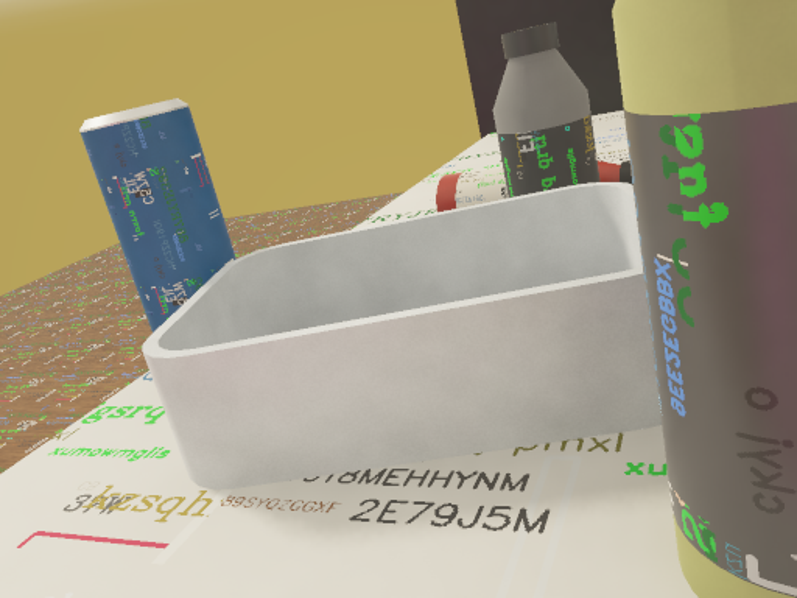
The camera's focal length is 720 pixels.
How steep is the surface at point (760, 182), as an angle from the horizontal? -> 90°
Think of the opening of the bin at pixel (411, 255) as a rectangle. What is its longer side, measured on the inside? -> 185 mm
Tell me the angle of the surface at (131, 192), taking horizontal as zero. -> 90°
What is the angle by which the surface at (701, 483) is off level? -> 90°
